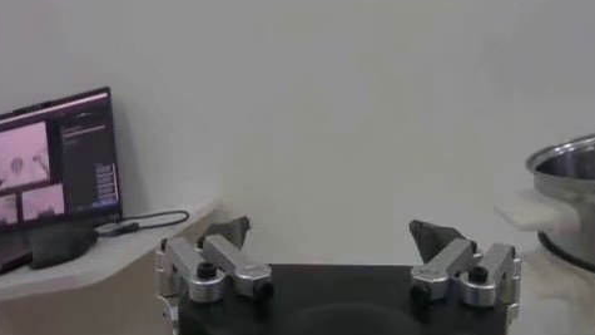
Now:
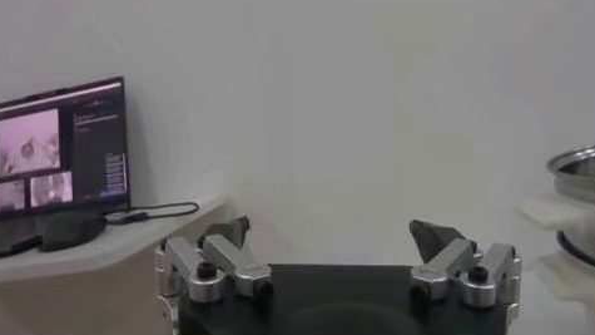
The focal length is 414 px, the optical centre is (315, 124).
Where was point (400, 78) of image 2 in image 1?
[385, 77]
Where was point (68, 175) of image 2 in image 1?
[59, 187]
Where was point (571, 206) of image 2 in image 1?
[547, 205]
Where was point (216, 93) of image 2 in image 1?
[203, 99]
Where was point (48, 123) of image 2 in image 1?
[36, 137]
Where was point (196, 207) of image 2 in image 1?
[186, 215]
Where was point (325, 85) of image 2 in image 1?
[311, 87]
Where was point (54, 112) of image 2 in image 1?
[41, 125]
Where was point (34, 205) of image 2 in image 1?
[26, 218]
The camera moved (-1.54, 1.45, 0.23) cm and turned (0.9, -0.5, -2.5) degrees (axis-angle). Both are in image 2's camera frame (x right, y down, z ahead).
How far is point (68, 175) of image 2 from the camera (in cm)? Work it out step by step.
In image 1: (59, 187)
Lens distortion: small
Without the rotation = (59, 187) rotated by (-0.9, 0.5, 2.5) degrees = (61, 182)
Parallax in x = 61 − 68 = -7 px, too small to triangulate
Estimated depth ≈ 80.0 cm
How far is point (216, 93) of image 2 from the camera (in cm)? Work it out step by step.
In image 1: (203, 99)
Lens distortion: small
Without the rotation = (203, 99) rotated by (-0.9, 0.5, 2.5) degrees = (208, 101)
Parallax in x = 208 − 216 = -8 px, too small to triangulate
Estimated depth ≈ 78.6 cm
